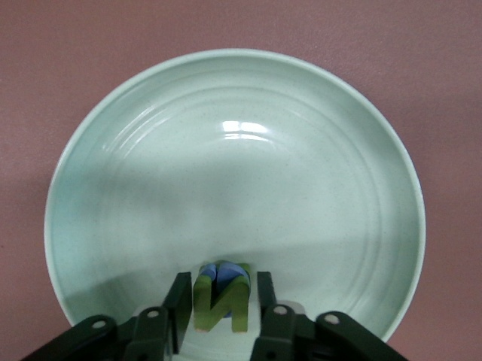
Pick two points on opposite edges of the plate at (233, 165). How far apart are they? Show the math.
Actual size ≈ 18.7 cm
Edge pixels: (46, 205), (423, 205)
Size in the image = 423 − 46 = 377 px
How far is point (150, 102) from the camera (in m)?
0.150
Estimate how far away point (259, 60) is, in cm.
13.5
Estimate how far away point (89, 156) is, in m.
0.150
